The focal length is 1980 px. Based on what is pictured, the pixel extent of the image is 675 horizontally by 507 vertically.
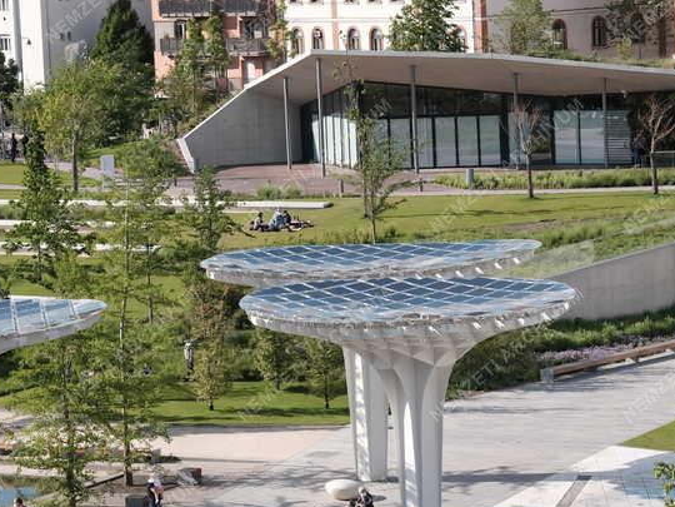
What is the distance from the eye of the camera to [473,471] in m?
44.4

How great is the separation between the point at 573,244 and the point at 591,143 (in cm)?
1725

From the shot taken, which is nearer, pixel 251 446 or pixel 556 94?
pixel 251 446

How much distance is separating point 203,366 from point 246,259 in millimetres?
7378

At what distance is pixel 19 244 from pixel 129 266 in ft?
40.8

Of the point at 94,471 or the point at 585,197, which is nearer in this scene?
the point at 94,471

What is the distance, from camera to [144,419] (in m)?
43.6

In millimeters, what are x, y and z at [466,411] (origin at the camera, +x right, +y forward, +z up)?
(3327, 50926, -4051)

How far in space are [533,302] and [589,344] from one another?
21.5 metres

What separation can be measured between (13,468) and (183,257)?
35.0ft

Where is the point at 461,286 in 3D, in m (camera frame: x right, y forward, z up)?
(2.45, 39.08, -0.64)

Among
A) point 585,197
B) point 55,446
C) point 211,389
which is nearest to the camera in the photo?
point 55,446

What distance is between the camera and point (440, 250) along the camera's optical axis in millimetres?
44628

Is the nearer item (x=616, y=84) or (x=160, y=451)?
(x=160, y=451)

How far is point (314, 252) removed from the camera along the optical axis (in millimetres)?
45957

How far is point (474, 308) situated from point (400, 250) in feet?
30.4

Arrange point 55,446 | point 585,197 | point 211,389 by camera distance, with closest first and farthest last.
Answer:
point 55,446, point 211,389, point 585,197

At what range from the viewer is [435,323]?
117ft

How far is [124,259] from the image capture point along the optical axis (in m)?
50.3

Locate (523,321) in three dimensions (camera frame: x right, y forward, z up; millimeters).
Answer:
(3340, 35709, -1216)

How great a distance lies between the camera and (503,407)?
5130 cm

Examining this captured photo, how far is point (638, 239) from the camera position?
6131 cm

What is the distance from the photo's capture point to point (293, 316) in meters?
37.0
